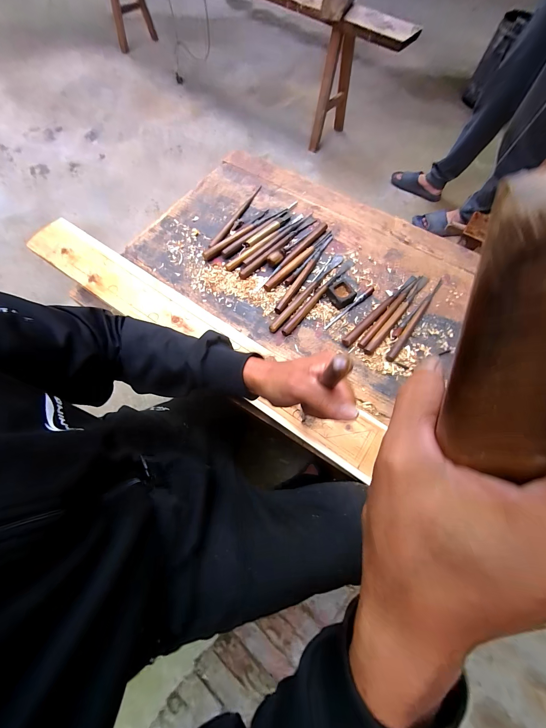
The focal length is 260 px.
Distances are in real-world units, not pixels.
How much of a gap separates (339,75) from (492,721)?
2551 millimetres

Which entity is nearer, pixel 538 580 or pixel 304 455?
pixel 538 580

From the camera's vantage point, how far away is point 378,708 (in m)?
0.12

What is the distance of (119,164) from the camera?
1425 mm

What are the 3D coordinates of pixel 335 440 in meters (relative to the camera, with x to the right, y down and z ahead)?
(0.103, 0.127, 0.435)

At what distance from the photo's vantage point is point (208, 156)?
5.100ft

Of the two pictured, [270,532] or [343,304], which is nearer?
[270,532]

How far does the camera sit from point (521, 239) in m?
0.06

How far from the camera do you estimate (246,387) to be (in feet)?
1.05

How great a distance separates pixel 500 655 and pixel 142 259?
4.582 ft

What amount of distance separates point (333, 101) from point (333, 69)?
0.12 m

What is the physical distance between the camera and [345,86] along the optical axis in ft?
4.92

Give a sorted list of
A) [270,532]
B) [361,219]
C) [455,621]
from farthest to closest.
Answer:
[361,219]
[270,532]
[455,621]

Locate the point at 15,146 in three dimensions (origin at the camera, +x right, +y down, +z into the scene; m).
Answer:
(-1.453, -1.226, 1.508)

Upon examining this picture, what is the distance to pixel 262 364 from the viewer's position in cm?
31.3

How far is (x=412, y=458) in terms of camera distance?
0.12m

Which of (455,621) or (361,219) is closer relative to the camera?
(455,621)

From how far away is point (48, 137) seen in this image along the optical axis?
1.53 meters

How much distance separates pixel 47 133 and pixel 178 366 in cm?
217.1

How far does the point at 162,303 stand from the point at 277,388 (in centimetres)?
36.8

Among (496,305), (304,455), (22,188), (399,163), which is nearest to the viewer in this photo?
(496,305)

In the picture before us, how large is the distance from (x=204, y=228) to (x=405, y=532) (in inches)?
27.87

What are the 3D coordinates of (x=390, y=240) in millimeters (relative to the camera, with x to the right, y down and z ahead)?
(292, -307, 655)
